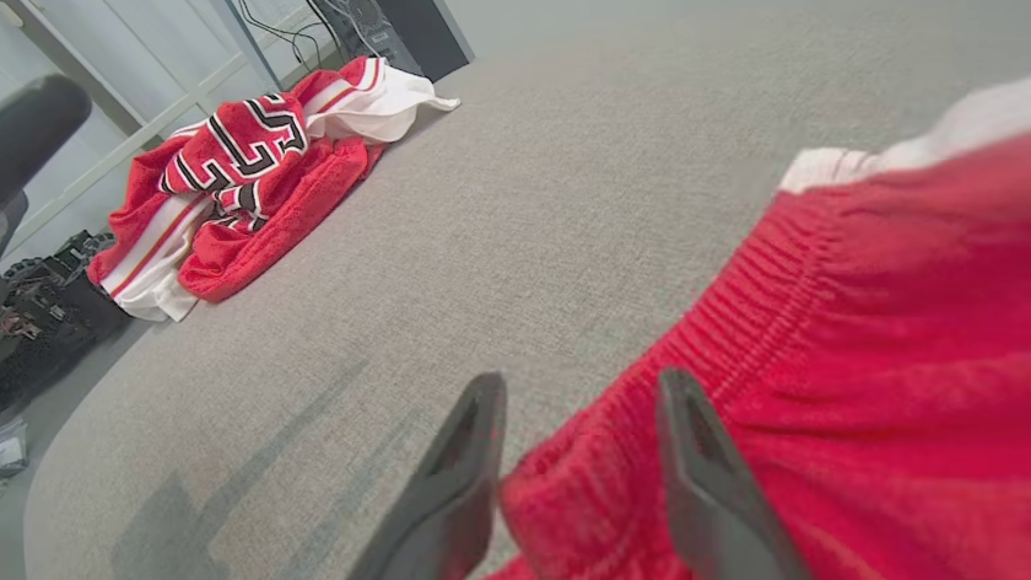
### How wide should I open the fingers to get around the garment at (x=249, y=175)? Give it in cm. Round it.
10 centimeters.

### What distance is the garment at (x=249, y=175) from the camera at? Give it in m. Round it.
0.38 meters.

